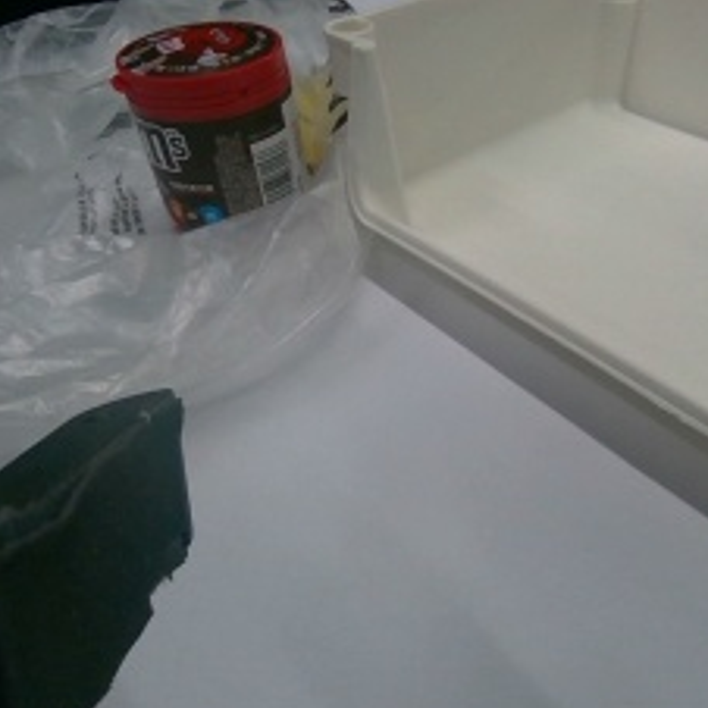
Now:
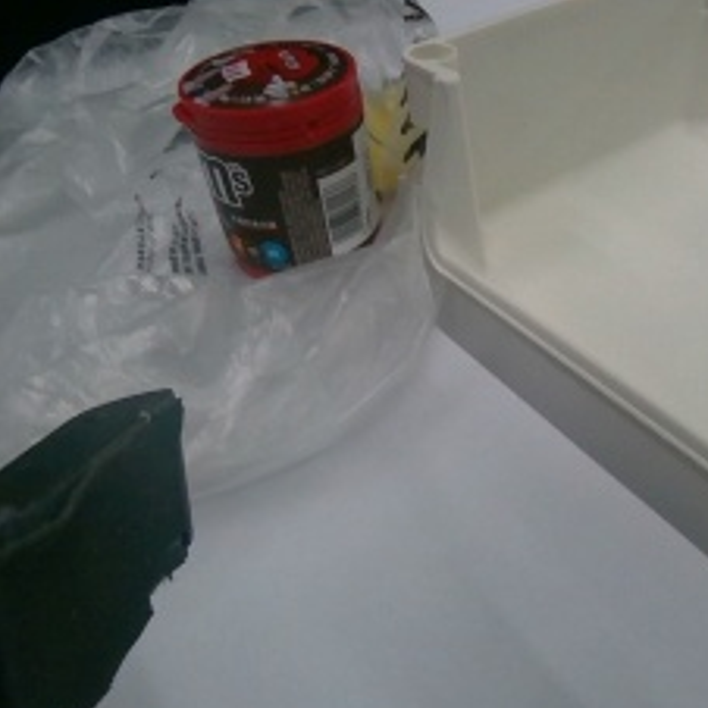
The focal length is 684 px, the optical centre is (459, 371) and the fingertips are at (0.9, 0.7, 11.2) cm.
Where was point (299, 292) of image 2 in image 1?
[235, 237]
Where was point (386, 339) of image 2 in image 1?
[317, 277]
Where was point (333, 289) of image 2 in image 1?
[267, 231]
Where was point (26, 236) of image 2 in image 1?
out of view
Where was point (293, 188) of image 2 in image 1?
[228, 152]
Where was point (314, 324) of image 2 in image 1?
[251, 262]
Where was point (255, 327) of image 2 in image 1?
[195, 270]
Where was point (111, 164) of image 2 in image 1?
[51, 140]
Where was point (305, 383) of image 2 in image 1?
[245, 316]
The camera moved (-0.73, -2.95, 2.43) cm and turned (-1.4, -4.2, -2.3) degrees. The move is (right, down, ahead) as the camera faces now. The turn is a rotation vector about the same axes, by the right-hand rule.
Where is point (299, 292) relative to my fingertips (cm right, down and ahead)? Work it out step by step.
In image 1: (235, 237)
Lens distortion: small
With the camera's turn undone = (235, 237) rotated by (1.4, 4.2, 2.3) degrees = (294, 215)
Parallax in y = 215 - 292 = -77 px
Pixels from centre = 215 - 371 = -156 px
Depth = (focal length · move down - pixels from centre · move ahead) / parallax = (684 · (-2.95) - (-156) · 2.43) / (-77) = (-2017.8 - (-379.08)) / (-77) = -1638.72 / (-77) = 21.3 cm
Right of the camera = (x - centre x) · depth / focal length = (299 - 459) · 21.3 / 684 = -5.0 cm
Down from the camera = (y - centre y) · depth / focal length = (292 - 371) · 21.3 / 684 = -2.5 cm
Offset = (right, down, depth) - fingertips = (-5.0, -2.5, 21.3) - (0.9, 0.7, 11.2) = (-5.9, -3.2, 10.1) cm
Is that point where the fingertips would close? no
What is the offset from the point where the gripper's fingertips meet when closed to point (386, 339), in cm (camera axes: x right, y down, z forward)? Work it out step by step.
In image 1: (317, 277)
Lens distortion: small
With the camera's turn undone = (317, 277) rotated by (1.4, 4.2, 2.3) degrees = (372, 257)
Parallax in y = 257 - 339 = -82 px
Pixels from centre = 257 - 371 = -114 px
Depth = (focal length · move down - pixels from centre · move ahead) / parallax = (684 · (-2.95) - (-114) · 2.43) / (-82) = (-2017.8 - (-277.02)) / (-82) = -1740.78 / (-82) = 21.2 cm
Right of the camera = (x - centre x) · depth / focal length = (386 - 459) · 21.2 / 684 = -2.3 cm
Down from the camera = (y - centre y) · depth / focal length = (339 - 371) · 21.2 / 684 = -1.0 cm
Offset = (right, down, depth) - fingertips = (-2.3, -1.0, 21.2) - (0.9, 0.7, 11.2) = (-3.2, -1.7, 10.0) cm
Is that point where the fingertips would close? no
